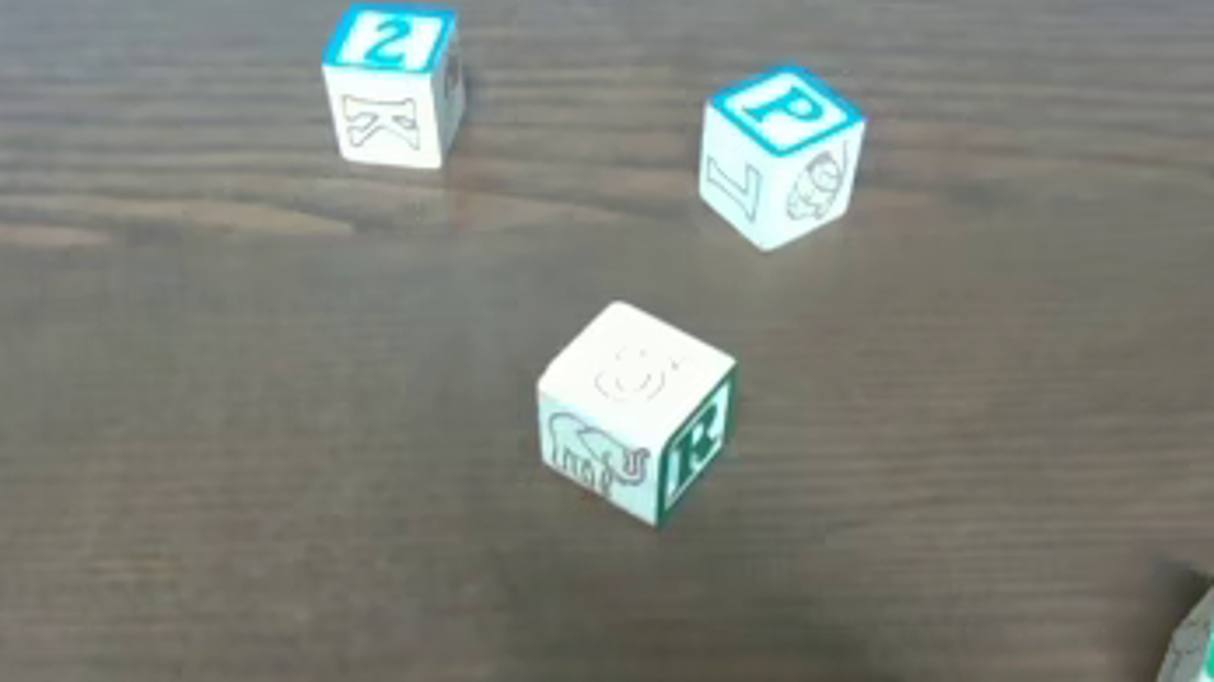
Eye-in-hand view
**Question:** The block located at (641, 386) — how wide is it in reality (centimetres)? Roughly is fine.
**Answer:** 4 cm

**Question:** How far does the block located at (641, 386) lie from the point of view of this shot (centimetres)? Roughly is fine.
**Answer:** 23 cm

